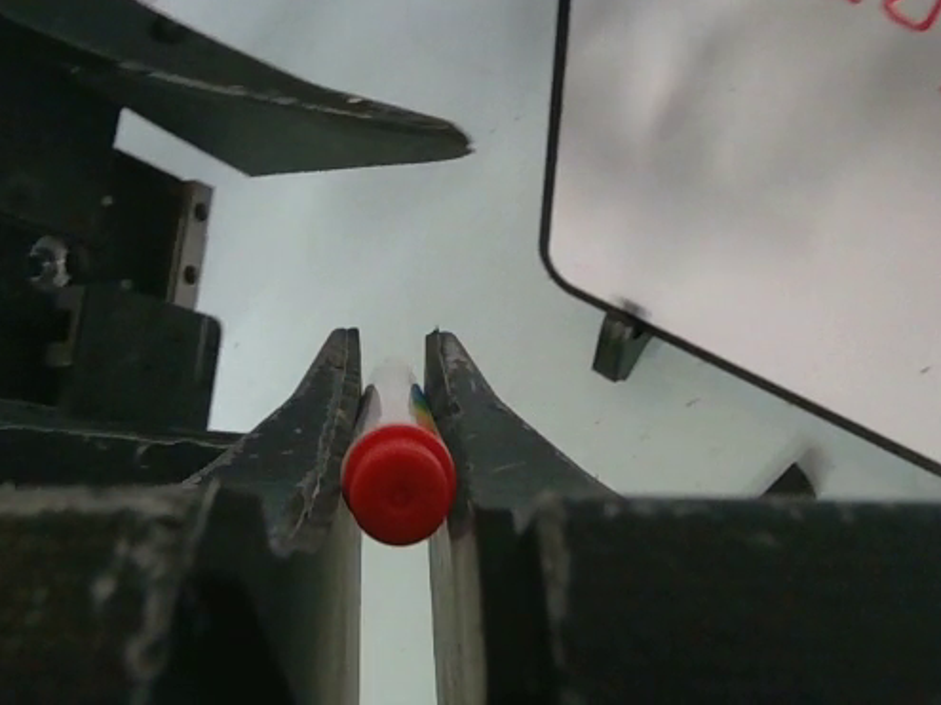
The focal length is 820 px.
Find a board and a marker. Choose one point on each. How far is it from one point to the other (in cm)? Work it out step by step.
Board: pixel (873, 162), depth: about 25.5 cm
Marker: pixel (398, 458), depth: about 8.2 cm
Gap in the image plane: about 15.6 cm
Depth gap = 25.5 - 8.2 = 17.3 cm
Distance = sqrt(gap in the image plane^2 + depth gap^2) = sqrt(15.6^2 + 17.3^2) = 23.3 cm
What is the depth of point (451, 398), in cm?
10.6
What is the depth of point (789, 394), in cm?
31.4
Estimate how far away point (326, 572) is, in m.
0.070
